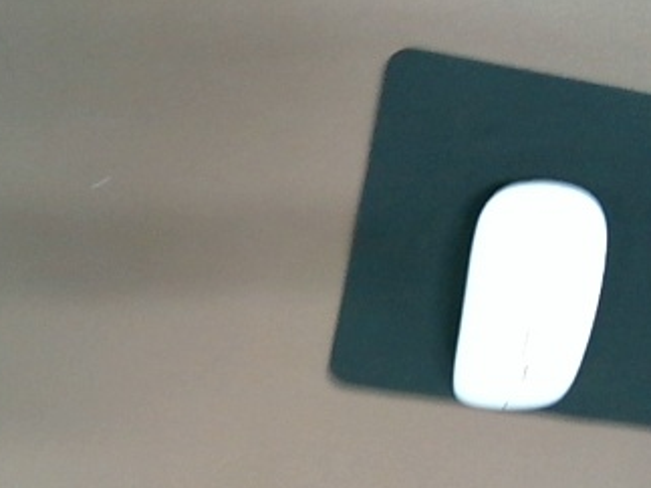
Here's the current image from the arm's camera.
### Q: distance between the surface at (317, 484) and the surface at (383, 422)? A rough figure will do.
54 millimetres

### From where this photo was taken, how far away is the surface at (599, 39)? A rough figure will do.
308 millimetres

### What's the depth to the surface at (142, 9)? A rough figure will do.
308 millimetres

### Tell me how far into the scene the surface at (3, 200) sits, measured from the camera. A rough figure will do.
342 millimetres

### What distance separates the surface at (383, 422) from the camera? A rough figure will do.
386 millimetres

